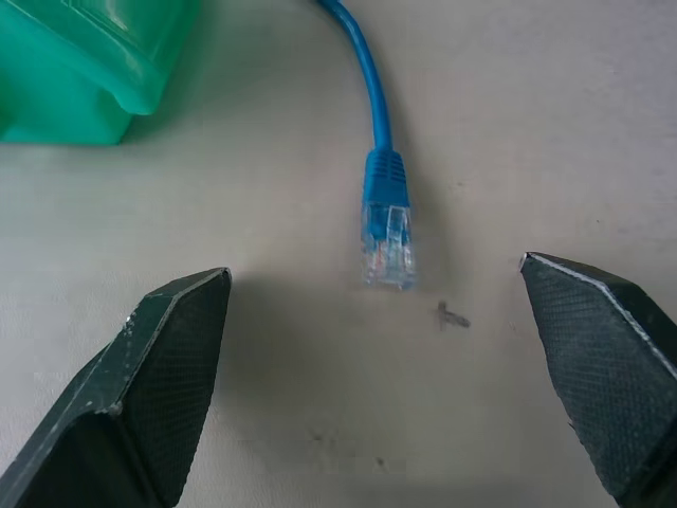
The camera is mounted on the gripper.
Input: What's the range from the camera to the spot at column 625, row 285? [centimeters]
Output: 7.2 cm
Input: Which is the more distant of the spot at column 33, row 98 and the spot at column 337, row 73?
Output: the spot at column 337, row 73
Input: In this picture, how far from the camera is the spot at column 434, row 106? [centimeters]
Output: 13.2 cm
